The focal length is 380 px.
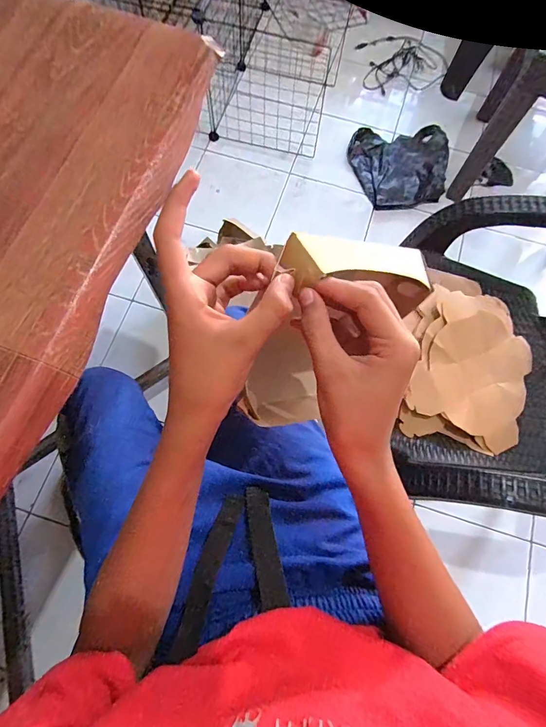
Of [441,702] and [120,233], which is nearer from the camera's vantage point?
[441,702]

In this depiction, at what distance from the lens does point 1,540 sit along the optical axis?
844 millimetres

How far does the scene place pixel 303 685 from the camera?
27.1cm

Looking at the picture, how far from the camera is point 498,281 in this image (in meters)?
0.895

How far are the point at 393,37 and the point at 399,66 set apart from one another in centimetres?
13.6

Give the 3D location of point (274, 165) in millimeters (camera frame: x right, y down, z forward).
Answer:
(6, -682, 1319)

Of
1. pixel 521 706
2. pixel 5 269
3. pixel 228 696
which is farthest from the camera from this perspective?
pixel 5 269

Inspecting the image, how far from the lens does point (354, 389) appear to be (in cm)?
25.1

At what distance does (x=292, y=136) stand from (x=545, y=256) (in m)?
0.939

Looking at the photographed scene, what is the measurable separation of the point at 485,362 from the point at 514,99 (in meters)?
0.749

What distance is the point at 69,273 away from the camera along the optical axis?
0.300 m

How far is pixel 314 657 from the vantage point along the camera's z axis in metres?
0.292

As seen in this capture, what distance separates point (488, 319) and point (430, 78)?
1.236 m

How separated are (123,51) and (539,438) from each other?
934 millimetres

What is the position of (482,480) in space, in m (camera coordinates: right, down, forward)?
(0.312, 0.175, 0.573)

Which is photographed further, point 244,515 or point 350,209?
point 350,209

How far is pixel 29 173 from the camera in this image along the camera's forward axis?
33.0 cm

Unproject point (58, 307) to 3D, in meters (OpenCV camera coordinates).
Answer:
(-0.164, -0.043, 0.294)

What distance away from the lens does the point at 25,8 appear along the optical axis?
0.382m

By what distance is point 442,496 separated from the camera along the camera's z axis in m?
0.605

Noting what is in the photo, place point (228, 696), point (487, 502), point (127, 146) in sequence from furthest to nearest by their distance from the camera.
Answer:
1. point (487, 502)
2. point (127, 146)
3. point (228, 696)

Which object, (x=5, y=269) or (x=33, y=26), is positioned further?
(x=33, y=26)

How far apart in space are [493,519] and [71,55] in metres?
1.212
